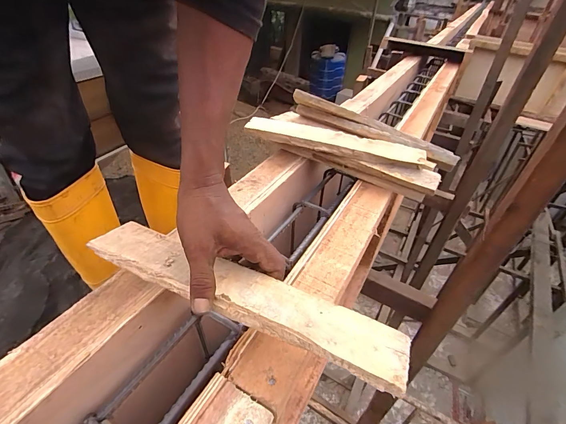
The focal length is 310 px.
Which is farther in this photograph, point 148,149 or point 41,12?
point 148,149

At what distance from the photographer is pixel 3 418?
0.255m

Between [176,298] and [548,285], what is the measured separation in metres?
2.682

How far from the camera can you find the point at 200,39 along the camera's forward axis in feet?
0.951

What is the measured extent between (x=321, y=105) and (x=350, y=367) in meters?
0.523

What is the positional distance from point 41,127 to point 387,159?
0.529 m

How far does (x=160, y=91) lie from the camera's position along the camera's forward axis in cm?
48.3

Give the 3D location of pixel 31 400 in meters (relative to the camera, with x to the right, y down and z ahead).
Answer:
(-0.214, 0.161, 0.266)

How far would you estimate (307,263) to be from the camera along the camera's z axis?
0.417 m

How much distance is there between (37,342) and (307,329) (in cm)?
26.5

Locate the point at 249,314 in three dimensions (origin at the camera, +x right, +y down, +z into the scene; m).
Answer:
(-0.031, 0.094, 0.285)

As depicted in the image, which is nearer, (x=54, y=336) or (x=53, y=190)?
(x=54, y=336)

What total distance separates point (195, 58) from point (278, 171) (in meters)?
0.306

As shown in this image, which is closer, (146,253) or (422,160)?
(146,253)

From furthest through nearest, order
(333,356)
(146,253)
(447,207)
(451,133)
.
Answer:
(451,133) > (447,207) > (146,253) > (333,356)

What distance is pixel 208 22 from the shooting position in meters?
0.283

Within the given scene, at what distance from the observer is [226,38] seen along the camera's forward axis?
28.5 centimetres

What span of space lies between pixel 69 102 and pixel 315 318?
0.444m

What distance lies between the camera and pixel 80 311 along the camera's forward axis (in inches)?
13.26

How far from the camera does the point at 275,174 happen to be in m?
0.573

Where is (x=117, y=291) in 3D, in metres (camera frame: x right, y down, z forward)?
(-0.190, 0.091, 0.359)

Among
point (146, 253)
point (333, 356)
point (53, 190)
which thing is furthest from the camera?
point (53, 190)

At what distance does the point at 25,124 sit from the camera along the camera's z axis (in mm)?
400
